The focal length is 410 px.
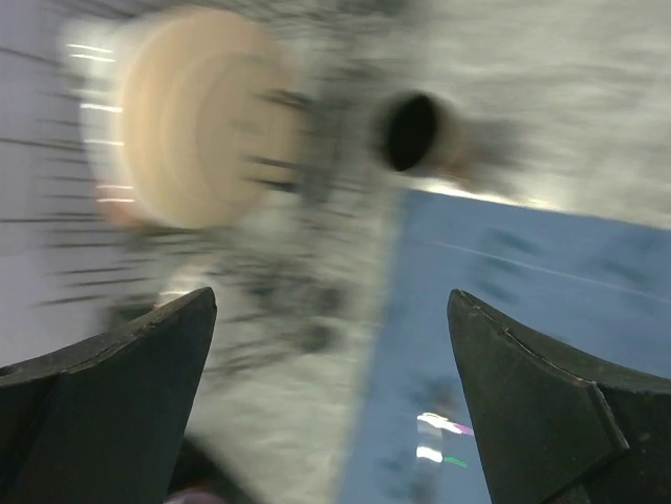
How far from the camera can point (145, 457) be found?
10.2 centimetres

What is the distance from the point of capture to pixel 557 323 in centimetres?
33.2

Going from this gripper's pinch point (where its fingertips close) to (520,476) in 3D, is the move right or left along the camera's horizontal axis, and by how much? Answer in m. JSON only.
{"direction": "right", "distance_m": 0.044}

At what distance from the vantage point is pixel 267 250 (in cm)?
55.7

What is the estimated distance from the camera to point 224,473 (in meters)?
0.624

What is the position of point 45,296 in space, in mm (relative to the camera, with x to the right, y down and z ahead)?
(-517, 81, 709)

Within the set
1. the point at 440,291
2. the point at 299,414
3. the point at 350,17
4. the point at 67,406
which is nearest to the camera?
the point at 67,406

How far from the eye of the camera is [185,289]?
17.26 inches

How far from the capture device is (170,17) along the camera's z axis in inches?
12.36

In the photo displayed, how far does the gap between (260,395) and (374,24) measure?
48.6cm

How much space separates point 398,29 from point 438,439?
415 millimetres

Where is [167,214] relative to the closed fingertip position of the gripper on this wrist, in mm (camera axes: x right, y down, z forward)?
(-139, -47, 188)

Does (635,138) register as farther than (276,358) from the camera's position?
No

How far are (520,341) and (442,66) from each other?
14.46 inches

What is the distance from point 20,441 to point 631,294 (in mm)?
355

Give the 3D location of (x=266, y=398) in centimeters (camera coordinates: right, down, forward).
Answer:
(-10.4, 20.2, 56.1)

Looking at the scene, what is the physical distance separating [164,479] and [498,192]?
33.5 centimetres

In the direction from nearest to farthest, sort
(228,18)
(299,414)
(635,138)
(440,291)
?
(635,138) → (228,18) → (440,291) → (299,414)

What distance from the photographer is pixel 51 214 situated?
685 millimetres

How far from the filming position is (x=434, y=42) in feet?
1.325

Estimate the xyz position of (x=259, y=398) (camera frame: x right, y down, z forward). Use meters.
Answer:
(-0.116, 0.206, 0.570)

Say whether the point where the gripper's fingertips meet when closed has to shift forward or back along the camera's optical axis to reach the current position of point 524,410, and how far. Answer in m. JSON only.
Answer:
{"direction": "back", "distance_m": 0.062}

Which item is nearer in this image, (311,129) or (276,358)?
(311,129)

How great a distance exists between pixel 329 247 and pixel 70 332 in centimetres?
57.9

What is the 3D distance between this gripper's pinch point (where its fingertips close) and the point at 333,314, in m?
0.340

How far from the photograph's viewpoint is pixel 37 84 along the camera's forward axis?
0.628m

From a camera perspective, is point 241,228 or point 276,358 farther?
point 241,228
